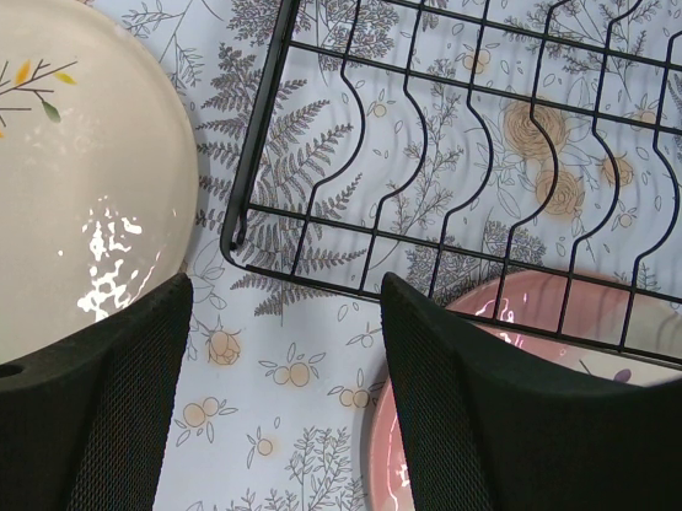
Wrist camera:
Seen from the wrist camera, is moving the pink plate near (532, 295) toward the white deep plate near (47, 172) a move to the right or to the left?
left
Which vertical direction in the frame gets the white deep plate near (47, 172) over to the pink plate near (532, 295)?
down
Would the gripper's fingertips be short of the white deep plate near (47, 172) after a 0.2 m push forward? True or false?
false
